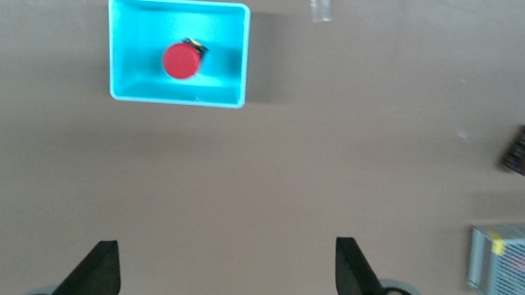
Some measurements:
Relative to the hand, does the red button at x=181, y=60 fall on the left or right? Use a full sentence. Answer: With respect to the fingers, the red button at x=181, y=60 is located on the left.
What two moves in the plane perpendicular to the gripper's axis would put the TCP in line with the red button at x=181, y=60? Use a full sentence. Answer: To line the gripper up with the red button at x=181, y=60 in its own frame, it should move 6.4 cm to the left and 9.4 cm up.
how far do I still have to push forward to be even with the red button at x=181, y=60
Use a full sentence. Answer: Along the gripper's pointing direction, the red button at x=181, y=60 lies ahead of the fingertips by 22.1 cm.
